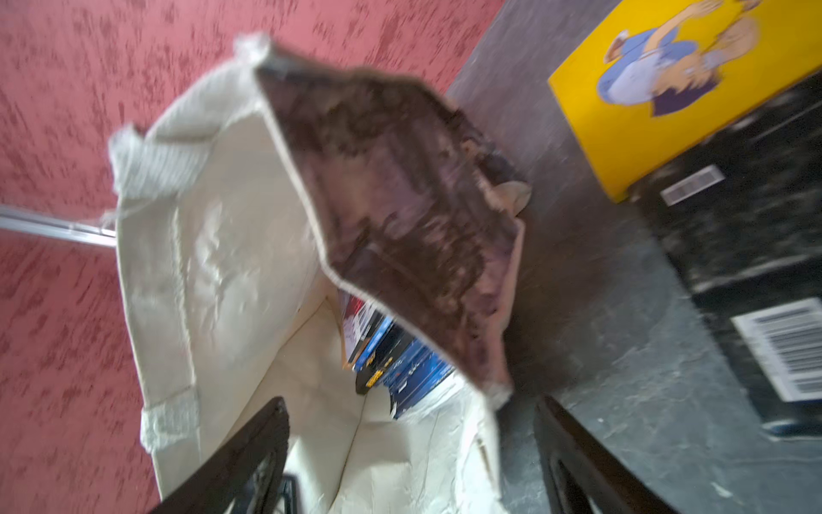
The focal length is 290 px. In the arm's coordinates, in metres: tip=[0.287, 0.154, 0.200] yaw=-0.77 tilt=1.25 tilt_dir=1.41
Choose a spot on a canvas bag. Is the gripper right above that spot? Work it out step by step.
Canvas bag: at (232, 320)
Where the gripper would land: (671, 408)
Offset right in the picture ≈ -0.177 m
Offset up in the picture ≈ 0.056 m
Picture right, in the arm's axes = (cos(yaw), sin(yaw)) = (cos(-0.77), sin(-0.77)) = (0.718, -0.696)
Picture up, in the arm's axes = (-sin(yaw), cos(yaw)) = (0.696, 0.718)
Move = offset right * picture right + offset up * picture up = -0.177 * (0.718, -0.696) + 0.056 * (0.696, 0.718) = (-0.088, 0.163) m
New position = tip + move = (0.287, 0.154) + (-0.088, 0.163) = (0.199, 0.317) m
Length of the move = sqrt((-0.088)^2 + 0.163^2) = 0.185 m
Lined up (within 0.02 m)? 0.185 >= 0.02, so no
